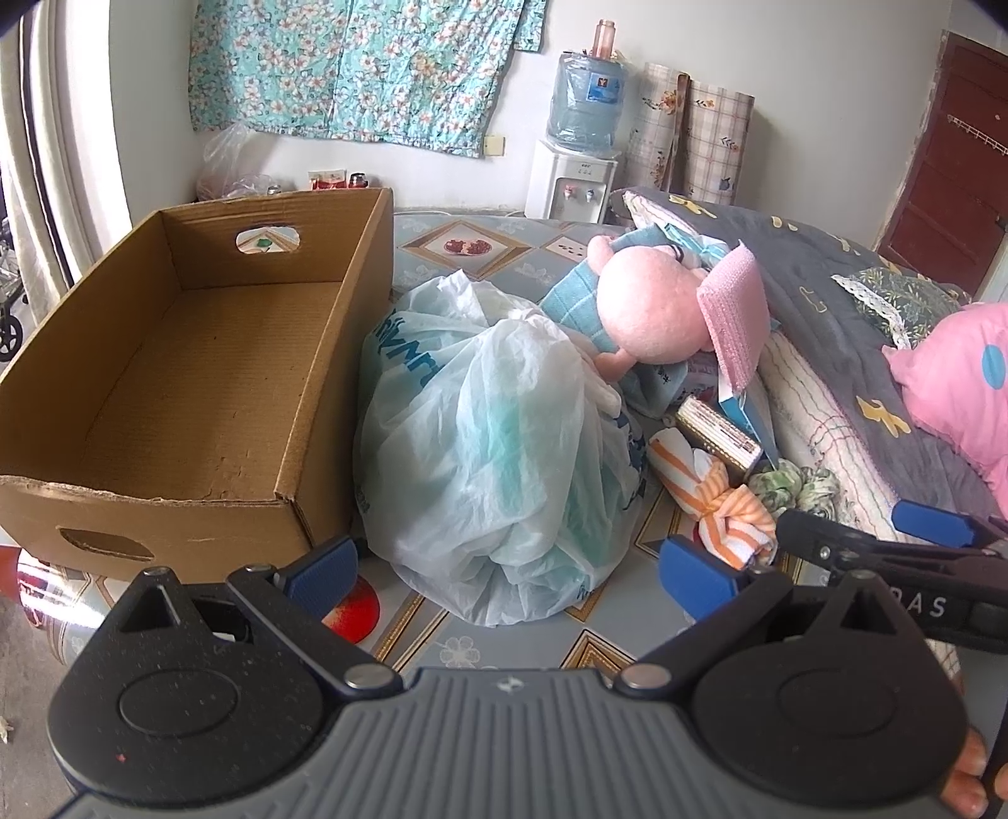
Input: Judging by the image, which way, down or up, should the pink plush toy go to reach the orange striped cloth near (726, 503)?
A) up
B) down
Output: B
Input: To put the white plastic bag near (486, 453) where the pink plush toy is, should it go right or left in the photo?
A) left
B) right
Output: B
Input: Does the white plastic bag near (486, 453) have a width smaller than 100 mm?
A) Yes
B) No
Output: B
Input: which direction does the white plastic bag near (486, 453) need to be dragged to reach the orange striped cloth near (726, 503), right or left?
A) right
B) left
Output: A
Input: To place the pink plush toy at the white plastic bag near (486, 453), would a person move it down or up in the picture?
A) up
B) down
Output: B
